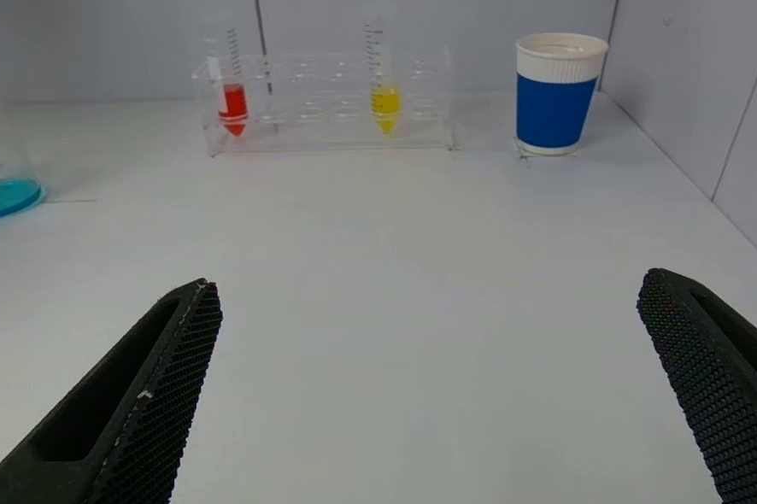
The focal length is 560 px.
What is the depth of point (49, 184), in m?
0.491
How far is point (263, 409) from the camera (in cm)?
27.9
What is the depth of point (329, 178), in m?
0.485
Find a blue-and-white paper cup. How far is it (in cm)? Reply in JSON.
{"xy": [559, 58], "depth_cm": 44.4}
